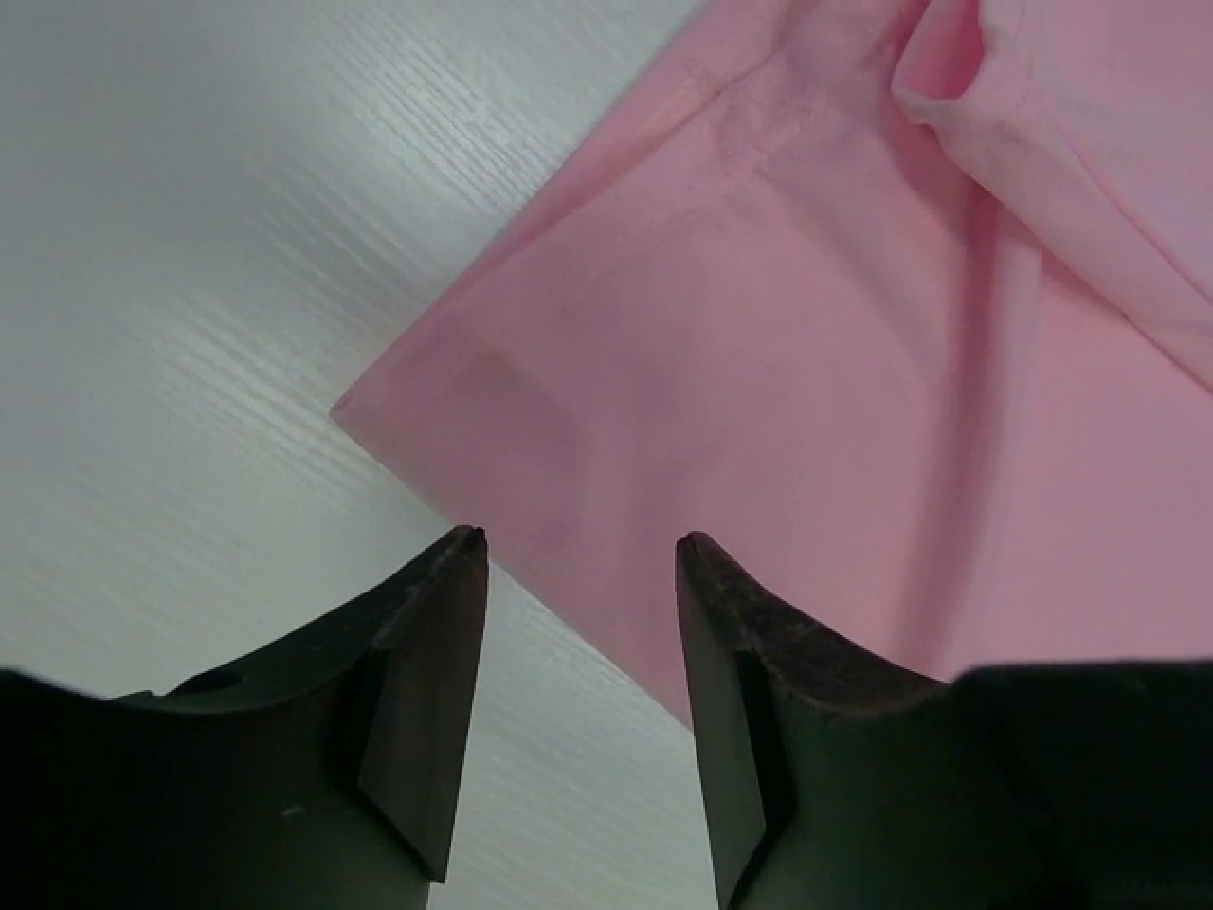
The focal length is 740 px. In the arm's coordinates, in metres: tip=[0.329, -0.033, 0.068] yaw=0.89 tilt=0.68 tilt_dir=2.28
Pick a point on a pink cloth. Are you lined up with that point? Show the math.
Pink cloth: at (853, 311)
Where the gripper would land if lowered vertically: (562, 480)
Offset right in the image ≈ 0.080 m
Offset up in the image ≈ 0.044 m
Image right, in the arm's axes = (cos(yaw), sin(yaw)) = (cos(0.89), sin(0.89)) = (0.629, 0.777)
Image up, in the arm's axes = (-sin(yaw), cos(yaw)) = (-0.777, 0.629)
Move = offset right × image right + offset up × image up = 0.080 × (0.629, 0.777) + 0.044 × (-0.777, 0.629) = (0.016, 0.090) m
Goal = tip + move = (0.329, -0.033) + (0.016, 0.090) = (0.345, 0.057) m
Length of the move = √(0.016² + 0.090²) = 0.091 m
Lined up (within 0.02 m)? 0.091 ≥ 0.02, so no
